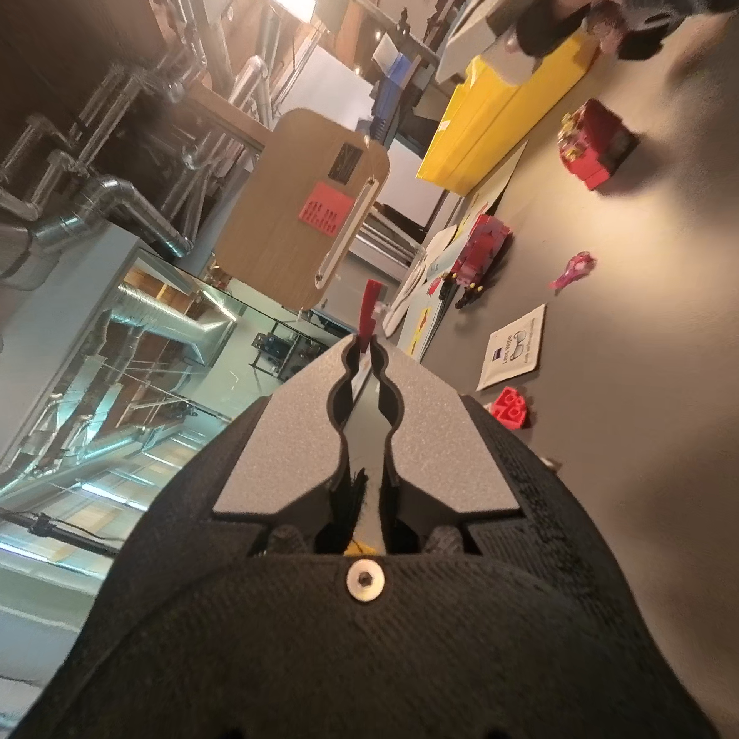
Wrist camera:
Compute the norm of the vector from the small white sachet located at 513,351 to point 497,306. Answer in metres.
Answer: Around 0.07 m, point to point.
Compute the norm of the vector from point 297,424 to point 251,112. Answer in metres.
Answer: Around 4.42 m, point to point.
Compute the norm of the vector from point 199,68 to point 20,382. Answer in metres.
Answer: Around 2.84 m, point to point.
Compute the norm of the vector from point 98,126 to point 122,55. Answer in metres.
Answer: Around 0.59 m, point to point.
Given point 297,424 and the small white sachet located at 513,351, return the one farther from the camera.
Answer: Farther: the small white sachet located at 513,351
